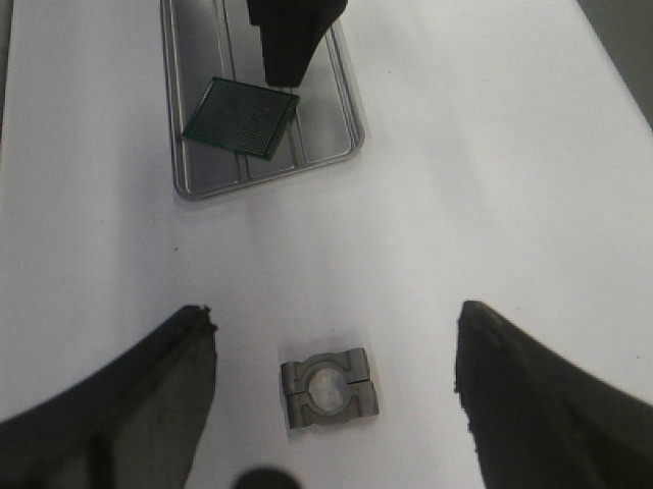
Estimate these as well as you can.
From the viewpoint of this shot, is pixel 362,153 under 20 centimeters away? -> No
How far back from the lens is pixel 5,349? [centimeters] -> 35.8
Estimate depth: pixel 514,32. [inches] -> 15.0
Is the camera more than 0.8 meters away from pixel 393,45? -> No
